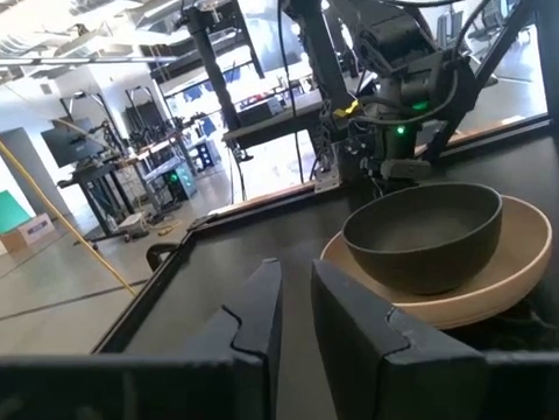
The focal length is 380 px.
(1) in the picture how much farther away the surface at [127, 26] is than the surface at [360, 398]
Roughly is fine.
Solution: 5.0 metres
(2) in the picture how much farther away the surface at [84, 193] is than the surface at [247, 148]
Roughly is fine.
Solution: 3.6 metres
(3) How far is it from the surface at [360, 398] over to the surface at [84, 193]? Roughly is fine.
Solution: 5.5 metres
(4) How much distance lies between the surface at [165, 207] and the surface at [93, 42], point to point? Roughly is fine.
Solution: 2.5 metres
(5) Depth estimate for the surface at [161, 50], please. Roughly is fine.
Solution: 5.5 metres
